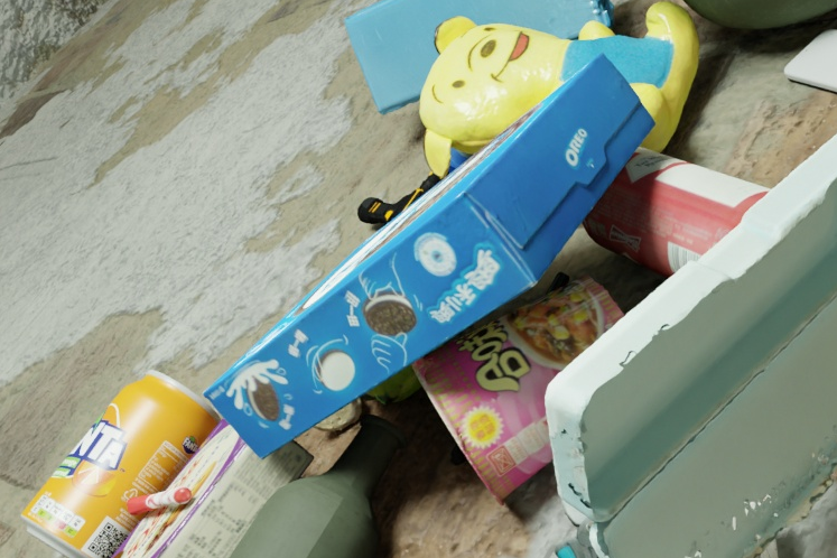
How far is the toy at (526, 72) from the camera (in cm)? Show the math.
Edges: (418, 100), (695, 79)
Real size across the view ≈ 20.1 cm
Size in pixels = √((695 - 418)² + (100 - 79)²) = 278 px
Focal length ≈ 1030 px
Depth = focal length × real size / size in pixels = 1030 × 20.1 / 278 = 74.5 cm
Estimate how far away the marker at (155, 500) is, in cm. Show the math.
Edges: (126, 509), (193, 493)
Real size across the view ≈ 4.4 cm
Size in pixels = √((193 - 126)² + (509 - 493)²) = 69 px
Depth = focal length × real size / size in pixels = 1030 × 4.4 / 69 = 65.7 cm
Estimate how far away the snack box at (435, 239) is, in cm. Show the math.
Edges: (238, 430), (646, 108)
Real size across the view ≈ 29.6 cm
Size in pixels = √((646 - 238)² + (430 - 108)²) = 520 px
Depth = focal length × real size / size in pixels = 1030 × 29.6 / 520 = 58.6 cm
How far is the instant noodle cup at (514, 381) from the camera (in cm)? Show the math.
Edges: (444, 425), (622, 313)
Real size across the view ≈ 11.6 cm
Size in pixels = √((622 - 444)² + (425 - 313)²) = 210 px
Depth = focal length × real size / size in pixels = 1030 × 11.6 / 210 = 56.9 cm
